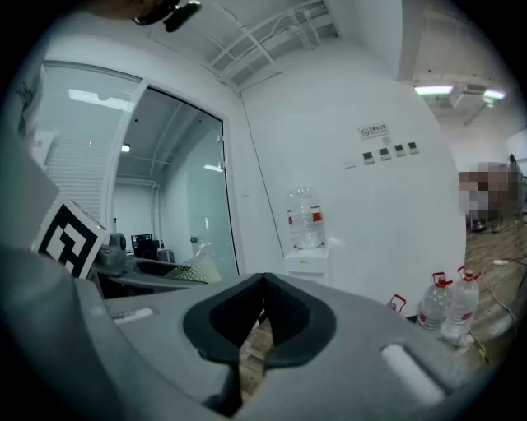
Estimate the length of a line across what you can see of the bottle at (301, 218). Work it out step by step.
Actual span ≈ 23.8 cm
Opposite edges: (288, 221), (321, 215)
Apparent span = √((321 - 288)² + (221 - 215)²) = 34 px
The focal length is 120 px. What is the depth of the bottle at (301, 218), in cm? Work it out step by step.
Distance from the camera = focal length × actual span / apparent span = 120 × 23.8 / 34 = 84.0 cm
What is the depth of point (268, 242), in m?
1.24
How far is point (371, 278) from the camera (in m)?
0.73
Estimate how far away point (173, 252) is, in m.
2.61
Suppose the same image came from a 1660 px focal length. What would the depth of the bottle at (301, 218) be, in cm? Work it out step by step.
Distance from the camera = focal length × actual span / apparent span = 1660 × 23.8 / 34 = 1162.0 cm
